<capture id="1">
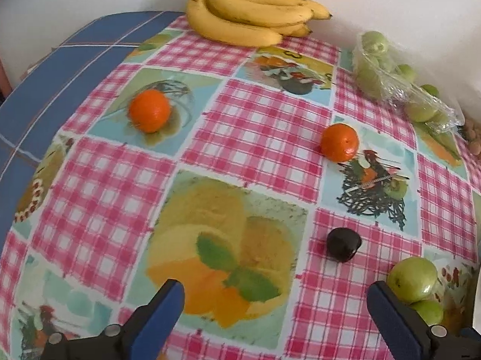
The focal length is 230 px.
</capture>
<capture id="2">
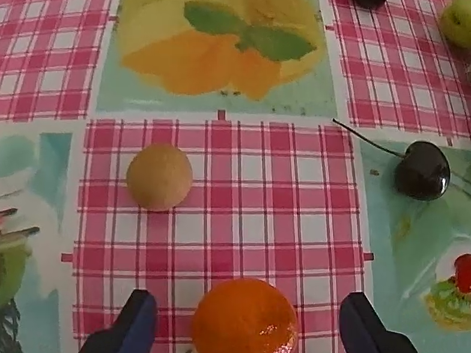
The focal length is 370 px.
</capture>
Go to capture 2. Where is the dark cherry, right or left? right
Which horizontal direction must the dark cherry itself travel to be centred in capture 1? left
